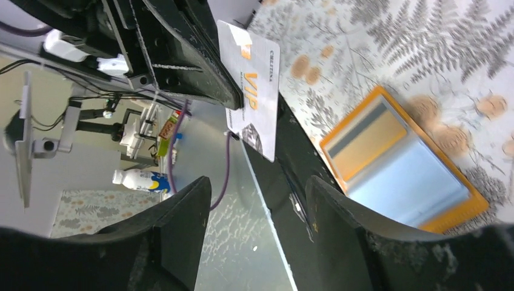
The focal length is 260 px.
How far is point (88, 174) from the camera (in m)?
2.182
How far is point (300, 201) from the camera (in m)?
0.358
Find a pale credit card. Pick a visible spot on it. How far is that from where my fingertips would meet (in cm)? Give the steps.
Where the fingertips would meet: pixel (258, 180), depth ≈ 14.9 cm
Pale credit card: pixel (248, 51), depth ≈ 15.1 cm
Ahead = object depth − fingertip depth = 15.1 − 14.9 = 0.2 cm
Right of the fingertips ≈ -0.5 cm
Down from the fingertips ≈ -7.4 cm
Distance = √(ahead² + right² + down²) = √(0.2² + (-0.5)² + (-7.4)²) = 7.4 cm
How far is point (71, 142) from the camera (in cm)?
72.9
